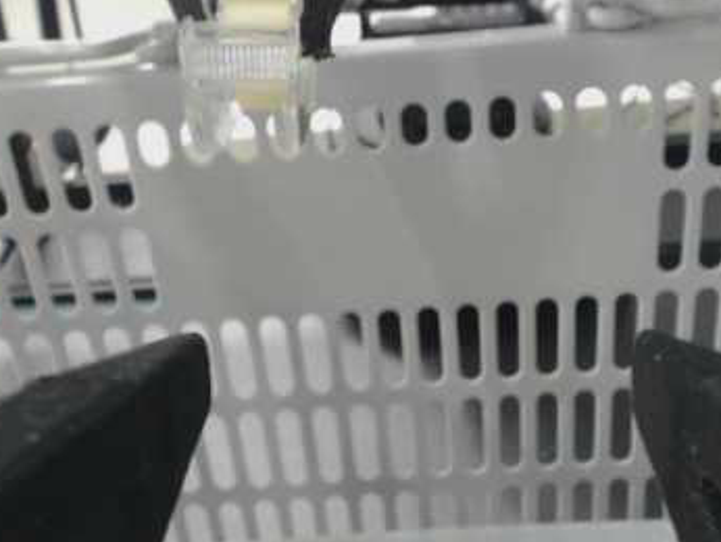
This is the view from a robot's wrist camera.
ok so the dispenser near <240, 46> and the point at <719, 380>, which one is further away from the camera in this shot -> The farther one is the dispenser near <240, 46>.
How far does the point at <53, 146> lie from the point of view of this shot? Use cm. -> The point at <53, 146> sits about 37 cm away.
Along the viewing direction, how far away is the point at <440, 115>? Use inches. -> Somewhere near 14 in.
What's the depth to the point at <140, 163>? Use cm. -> Around 36 cm.
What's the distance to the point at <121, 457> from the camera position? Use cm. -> Its depth is about 13 cm.
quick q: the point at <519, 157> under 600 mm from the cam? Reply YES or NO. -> YES.
